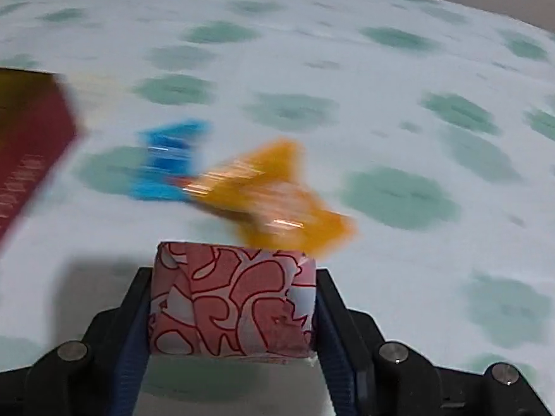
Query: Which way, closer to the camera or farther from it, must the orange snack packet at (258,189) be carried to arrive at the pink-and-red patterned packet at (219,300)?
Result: closer
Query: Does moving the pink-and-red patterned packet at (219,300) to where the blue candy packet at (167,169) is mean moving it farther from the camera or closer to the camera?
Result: farther
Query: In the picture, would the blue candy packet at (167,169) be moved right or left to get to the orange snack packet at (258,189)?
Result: right
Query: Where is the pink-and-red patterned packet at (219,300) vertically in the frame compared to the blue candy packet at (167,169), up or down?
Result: down
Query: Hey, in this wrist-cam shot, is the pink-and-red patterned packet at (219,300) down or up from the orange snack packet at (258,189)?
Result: down
